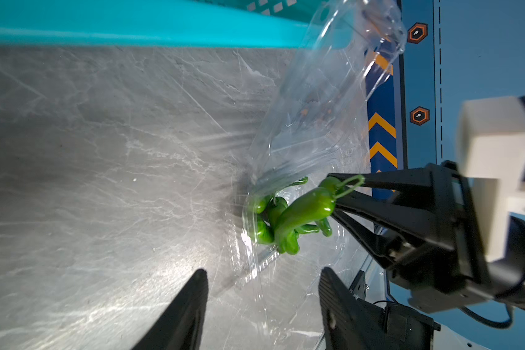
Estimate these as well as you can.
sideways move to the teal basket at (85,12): Left: 1.7 inches
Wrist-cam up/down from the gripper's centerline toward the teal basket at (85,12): Up
